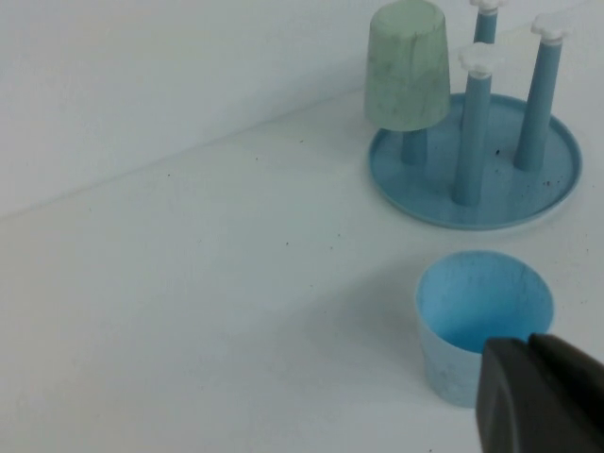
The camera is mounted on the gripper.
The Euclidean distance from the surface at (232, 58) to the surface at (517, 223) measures 32 cm.
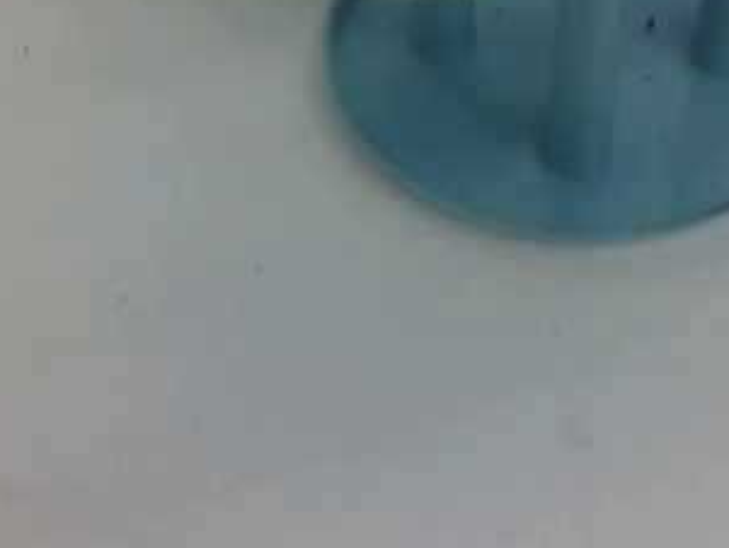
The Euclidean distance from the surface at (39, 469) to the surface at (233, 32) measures 20 cm.
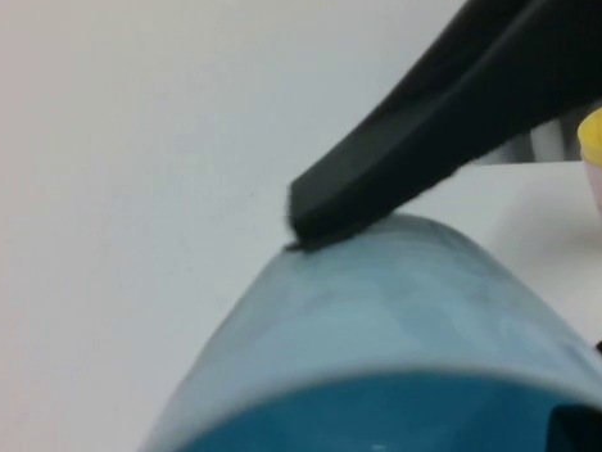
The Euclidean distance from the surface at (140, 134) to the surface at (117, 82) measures 4 cm.
